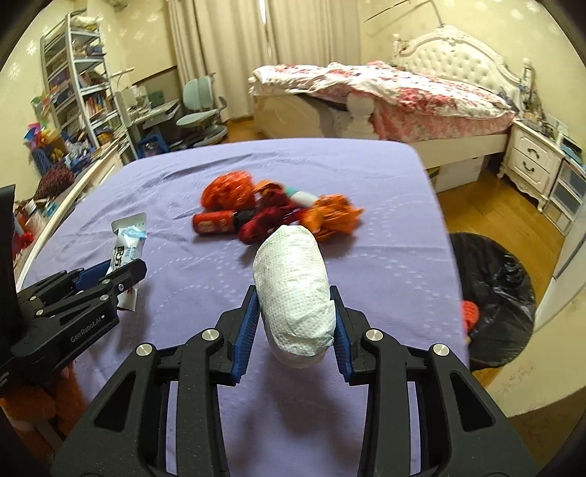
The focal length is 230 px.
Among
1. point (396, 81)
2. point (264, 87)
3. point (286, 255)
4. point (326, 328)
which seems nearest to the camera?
point (326, 328)

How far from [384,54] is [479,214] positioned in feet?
9.074

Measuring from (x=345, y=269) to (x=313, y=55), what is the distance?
3227 millimetres

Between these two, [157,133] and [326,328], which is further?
[157,133]

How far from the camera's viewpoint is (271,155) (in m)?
0.366

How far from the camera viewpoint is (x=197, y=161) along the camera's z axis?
406 mm

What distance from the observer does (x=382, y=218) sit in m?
0.223

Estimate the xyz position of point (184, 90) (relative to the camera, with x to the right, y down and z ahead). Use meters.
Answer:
(-1.228, -1.630, 1.914)

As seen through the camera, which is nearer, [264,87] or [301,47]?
[264,87]

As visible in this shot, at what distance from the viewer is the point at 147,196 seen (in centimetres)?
33.7

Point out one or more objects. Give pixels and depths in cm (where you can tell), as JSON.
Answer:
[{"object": "desk chair", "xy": [201, 110], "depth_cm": 210.7}, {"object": "white nightstand", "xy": [531, 161]}, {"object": "black bag", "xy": [502, 294]}, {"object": "sheet", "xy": [366, 257], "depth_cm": 19.2}, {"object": "sachet", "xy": [128, 239], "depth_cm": 16.1}, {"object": "crumpled white paper towel wad", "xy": [293, 286], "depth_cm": 9.6}]

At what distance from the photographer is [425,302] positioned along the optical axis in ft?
0.493

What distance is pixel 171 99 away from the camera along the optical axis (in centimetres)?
212.2

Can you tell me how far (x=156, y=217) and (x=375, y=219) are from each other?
0.291 m

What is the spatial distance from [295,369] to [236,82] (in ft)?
9.890

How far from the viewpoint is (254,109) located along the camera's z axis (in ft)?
6.694

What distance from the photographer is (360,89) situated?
53.7 cm

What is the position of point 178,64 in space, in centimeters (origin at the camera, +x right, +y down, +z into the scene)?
(-135.0, -202.5, 180.5)
